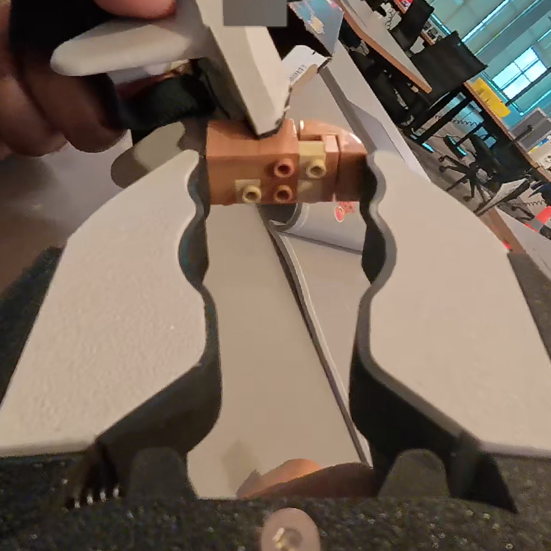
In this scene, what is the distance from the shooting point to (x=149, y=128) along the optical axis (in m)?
0.178

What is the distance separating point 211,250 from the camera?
287 millimetres

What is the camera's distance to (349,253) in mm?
396

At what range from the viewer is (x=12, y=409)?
7.0cm

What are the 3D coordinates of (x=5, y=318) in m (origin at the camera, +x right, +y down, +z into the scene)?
(-0.041, 0.005, 0.081)

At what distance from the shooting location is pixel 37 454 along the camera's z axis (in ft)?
0.216

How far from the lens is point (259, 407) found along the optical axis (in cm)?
24.9

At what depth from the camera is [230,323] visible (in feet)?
0.873

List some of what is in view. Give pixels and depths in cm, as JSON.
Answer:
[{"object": "small brown plastic brick assembly", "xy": [282, 170], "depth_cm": 12.7}]

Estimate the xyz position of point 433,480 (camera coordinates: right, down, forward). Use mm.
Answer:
(18, 22, 62)

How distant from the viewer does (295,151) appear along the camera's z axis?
12.4cm
